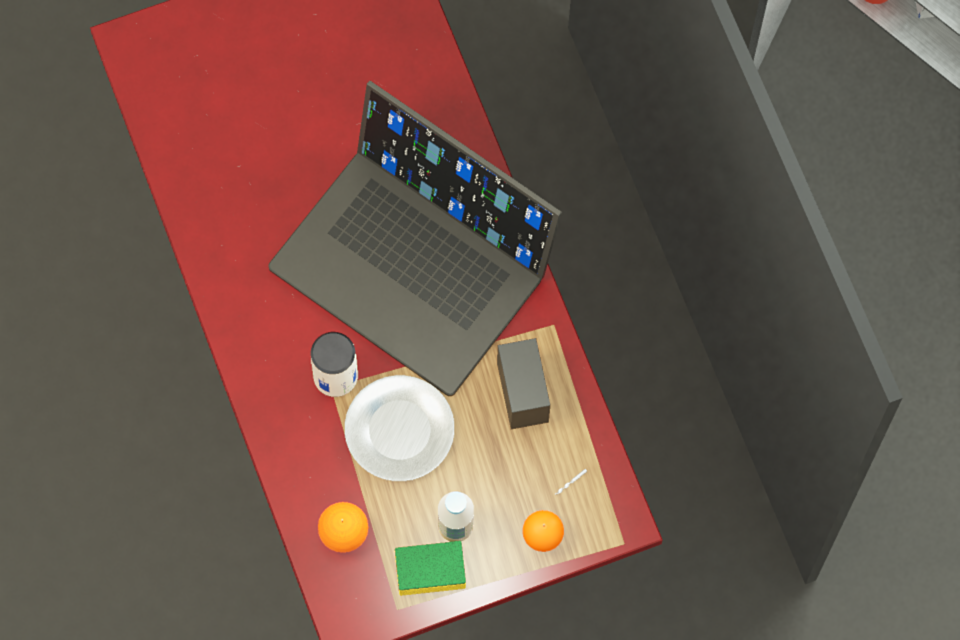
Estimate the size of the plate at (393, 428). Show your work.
Real size ≈ 16.1 cm
Edge pixels: (345, 428), (453, 428)
Apparent size = 453 - 345 = 108 px
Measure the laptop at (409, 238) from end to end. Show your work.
Real size ≈ 34.9 cm
Edge pixels: (331, 185), (517, 312)
Apparent size = sqrt((517 - 331)^2 + (312 - 185)^2) = 225 px
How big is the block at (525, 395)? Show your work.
Real size ≈ 13.0 cm
Edge pixels: (515, 342), (532, 425)
Apparent size = sqrt((532 - 515)^2 + (425 - 342)^2) = 85 px
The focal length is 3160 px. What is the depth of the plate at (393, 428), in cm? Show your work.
Depth = focal length * real size / apparent size = 3160 * 16.1 / 108 = 471.1 cm
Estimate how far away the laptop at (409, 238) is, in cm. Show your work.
Depth = focal length * real size / apparent size = 3160 * 34.9 / 225 = 490.2 cm
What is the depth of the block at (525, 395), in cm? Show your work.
Depth = focal length * real size / apparent size = 3160 * 13.0 / 85 = 483.3 cm
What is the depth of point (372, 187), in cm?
483.1
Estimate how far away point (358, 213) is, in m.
4.819
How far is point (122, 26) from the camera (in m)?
4.925
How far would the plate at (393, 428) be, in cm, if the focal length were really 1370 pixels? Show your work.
Depth = focal length * real size / apparent size = 1370 * 16.1 / 108 = 204.2 cm
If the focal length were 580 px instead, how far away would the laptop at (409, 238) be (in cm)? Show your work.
Depth = focal length * real size / apparent size = 580 * 34.9 / 225 = 90.0 cm
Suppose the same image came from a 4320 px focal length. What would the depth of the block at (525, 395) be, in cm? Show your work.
Depth = focal length * real size / apparent size = 4320 * 13.0 / 85 = 660.7 cm
